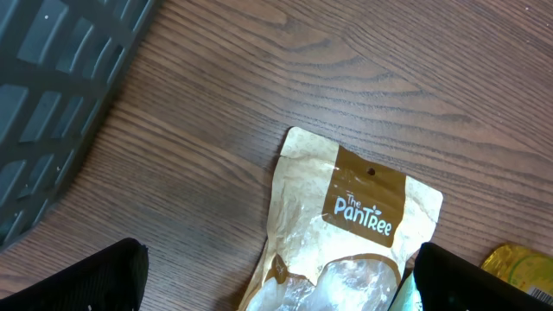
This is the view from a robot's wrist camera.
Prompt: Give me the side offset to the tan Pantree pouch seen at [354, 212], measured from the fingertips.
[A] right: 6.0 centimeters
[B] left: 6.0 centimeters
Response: [A] right: 6.0 centimeters

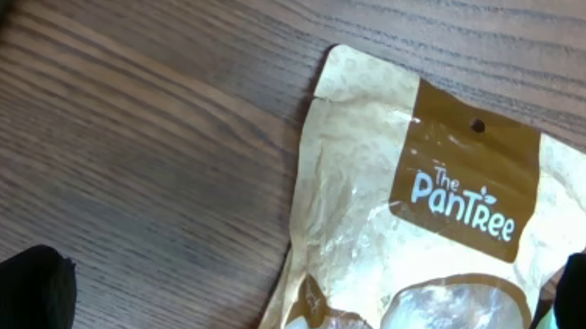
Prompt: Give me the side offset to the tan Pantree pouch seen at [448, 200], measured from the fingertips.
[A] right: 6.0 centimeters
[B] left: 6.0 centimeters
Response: [A] right: 6.0 centimeters

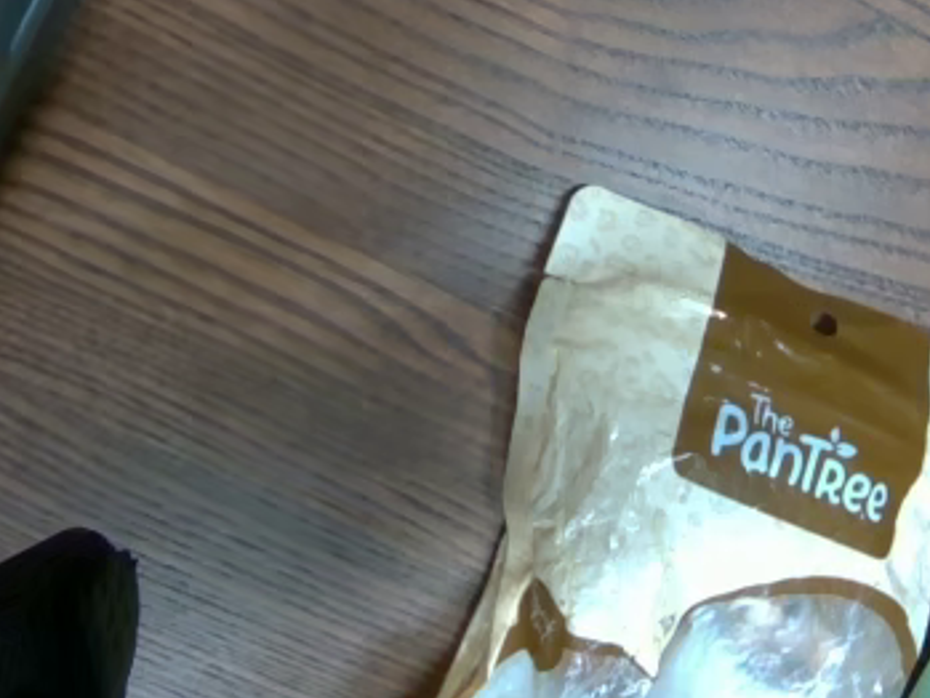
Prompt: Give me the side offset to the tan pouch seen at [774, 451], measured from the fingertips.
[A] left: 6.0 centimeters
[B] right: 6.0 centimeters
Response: [B] right: 6.0 centimeters

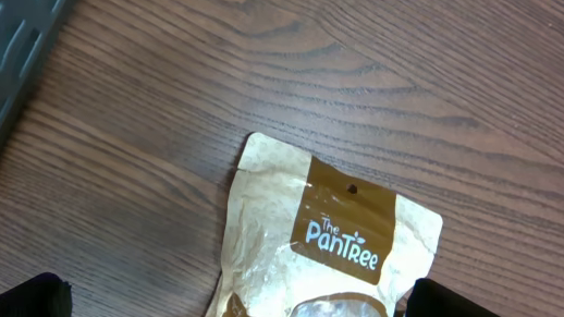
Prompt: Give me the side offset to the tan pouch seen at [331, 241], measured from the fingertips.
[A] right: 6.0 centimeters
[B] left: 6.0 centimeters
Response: [A] right: 6.0 centimeters

